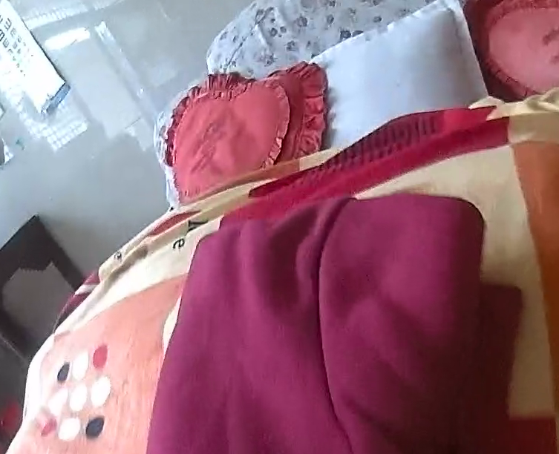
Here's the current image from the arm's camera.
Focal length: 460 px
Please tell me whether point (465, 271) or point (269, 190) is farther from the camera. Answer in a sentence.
Between point (465, 271) and point (269, 190), the more distant from the lens is point (269, 190).
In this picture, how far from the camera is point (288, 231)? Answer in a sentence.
The estimated depth of point (288, 231) from the camera is 25.9 centimeters.
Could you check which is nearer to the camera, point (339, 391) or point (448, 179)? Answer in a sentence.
Between point (339, 391) and point (448, 179), the one closer to the camera is point (339, 391).
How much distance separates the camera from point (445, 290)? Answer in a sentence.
Point (445, 290) sits 17.7 centimeters from the camera.
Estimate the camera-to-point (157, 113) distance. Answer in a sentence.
In this image, the depth of point (157, 113) is roughly 148.5 centimeters.
